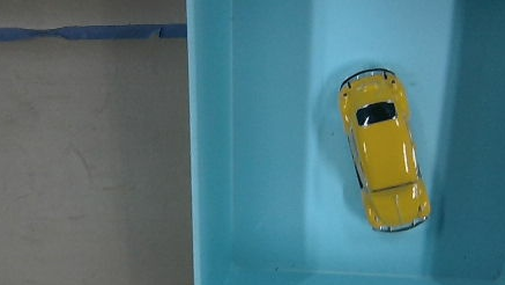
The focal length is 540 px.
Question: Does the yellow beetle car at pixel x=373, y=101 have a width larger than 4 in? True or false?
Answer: False.

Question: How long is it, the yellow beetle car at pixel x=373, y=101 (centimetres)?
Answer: 12.0

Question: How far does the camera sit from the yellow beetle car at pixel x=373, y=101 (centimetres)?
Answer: 36.7

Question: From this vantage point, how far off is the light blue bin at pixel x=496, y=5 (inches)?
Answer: 14.7

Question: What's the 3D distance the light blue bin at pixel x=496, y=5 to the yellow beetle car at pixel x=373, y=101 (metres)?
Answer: 0.110

